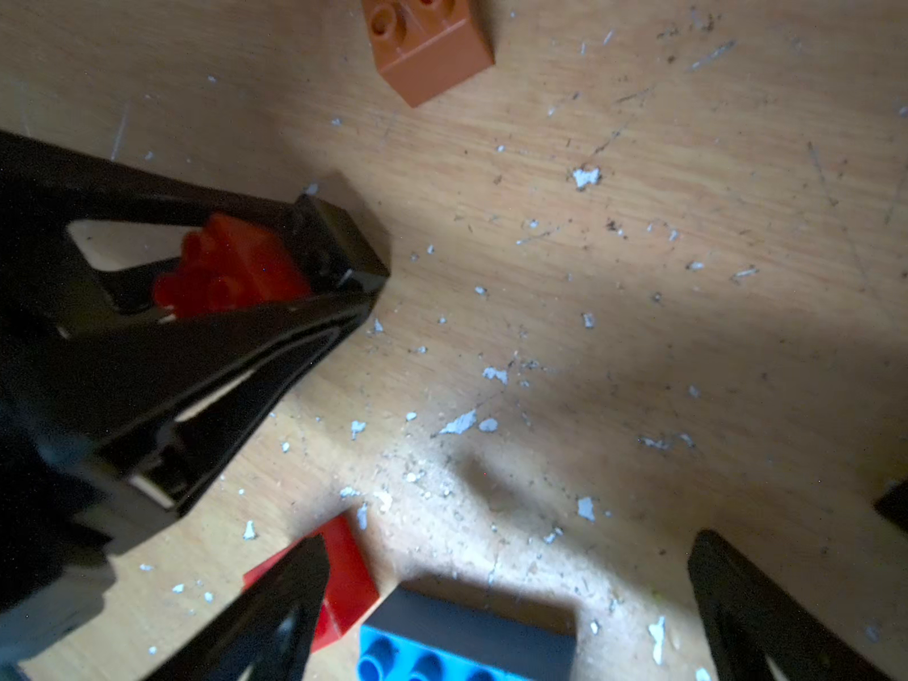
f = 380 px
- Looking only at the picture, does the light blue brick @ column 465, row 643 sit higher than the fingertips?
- No.
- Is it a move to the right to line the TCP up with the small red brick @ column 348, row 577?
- No
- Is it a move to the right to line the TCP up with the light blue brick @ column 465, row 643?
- No
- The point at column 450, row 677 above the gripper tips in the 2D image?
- No.
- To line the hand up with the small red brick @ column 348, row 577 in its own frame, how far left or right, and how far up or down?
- It's 2.1 in to the left and 1.5 in down.
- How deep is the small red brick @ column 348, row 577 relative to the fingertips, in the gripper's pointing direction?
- Looks like 0.8 in.
